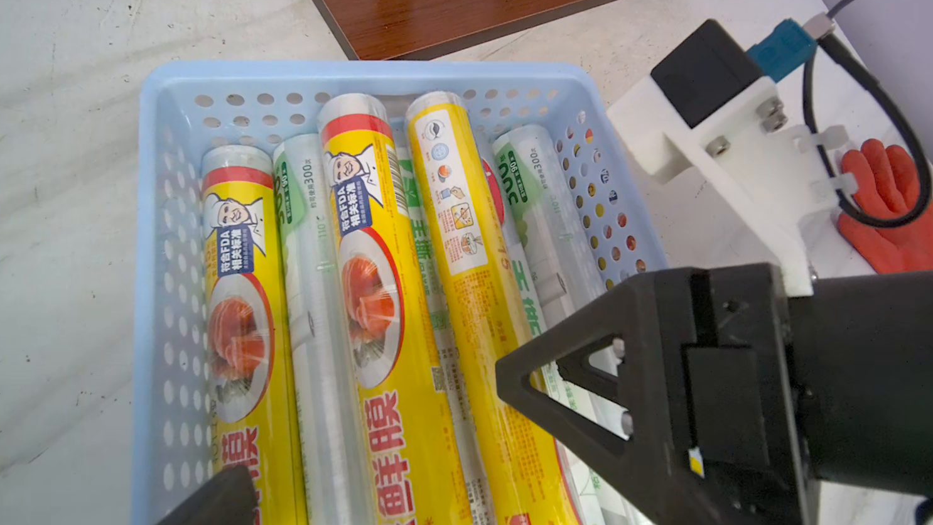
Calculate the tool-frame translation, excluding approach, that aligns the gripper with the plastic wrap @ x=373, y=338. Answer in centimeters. left by 4.0cm; down by 2.8cm
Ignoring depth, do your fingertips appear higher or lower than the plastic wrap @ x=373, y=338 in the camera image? lower
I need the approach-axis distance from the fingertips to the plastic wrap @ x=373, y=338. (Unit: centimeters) 8.9cm
